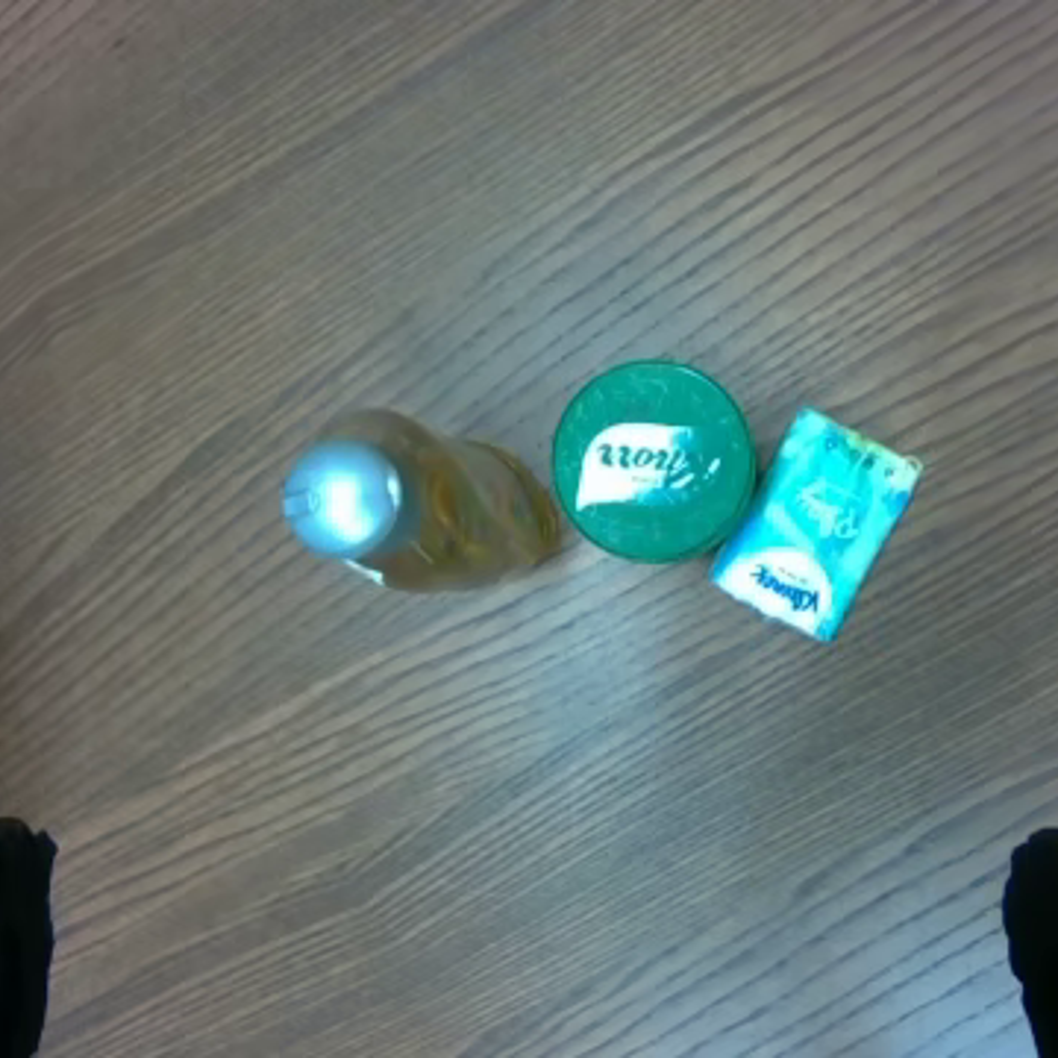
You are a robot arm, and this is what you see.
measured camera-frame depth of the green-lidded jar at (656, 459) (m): 0.299
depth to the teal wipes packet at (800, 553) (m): 0.351
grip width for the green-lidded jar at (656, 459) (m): 0.063
